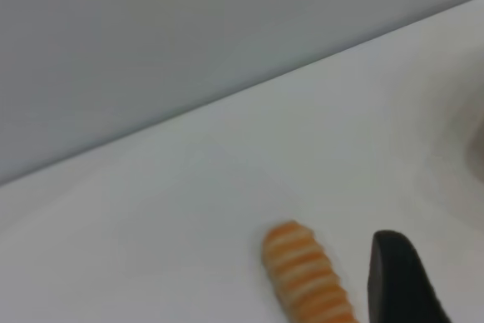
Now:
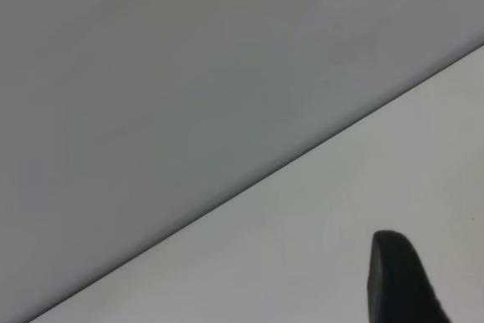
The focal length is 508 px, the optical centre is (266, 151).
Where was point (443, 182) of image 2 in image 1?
[355, 109]
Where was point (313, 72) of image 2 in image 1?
[275, 16]
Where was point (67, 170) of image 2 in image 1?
[92, 49]
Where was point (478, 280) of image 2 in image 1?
[364, 169]
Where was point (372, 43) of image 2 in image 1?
[320, 5]
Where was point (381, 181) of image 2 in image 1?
[313, 104]
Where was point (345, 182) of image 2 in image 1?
[287, 103]
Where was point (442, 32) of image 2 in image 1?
[373, 9]
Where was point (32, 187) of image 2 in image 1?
[66, 56]
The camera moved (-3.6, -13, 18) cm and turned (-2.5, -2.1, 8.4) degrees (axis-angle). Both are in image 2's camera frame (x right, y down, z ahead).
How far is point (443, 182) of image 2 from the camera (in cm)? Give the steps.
Same point in image 1: (355, 109)
Lens distortion: small
Without the rotation = (355, 109) rotated by (2.5, 2.1, -8.4) degrees = (366, 72)
Disparity in y = 72 − 182 = -110 px
Pixels from centre = 72 − 151 = -79 px
Depth = (focal length × move down − pixels from centre × move ahead) ÷ disparity = (508 × (-13) − (-79) × 18) ÷ (-110) = (-6604 − (-1422)) ÷ (-110) = -5182 ÷ (-110) = 47.1 cm
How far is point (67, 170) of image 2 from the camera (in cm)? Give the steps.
Same point in image 1: (92, 49)
Lens distortion: small
Without the rotation = (92, 49) rotated by (2.5, 2.1, -8.4) degrees = (97, 52)
Disparity in y = 52 − 170 = -118 px
Pixels from centre = 52 − 151 = -99 px
Depth = (focal length × move down − pixels from centre × move ahead) ÷ disparity = (508 × (-13) − (-99) × 18) ÷ (-118) = (-6604 − (-1782)) ÷ (-118) = -4822 ÷ (-118) = 40.9 cm
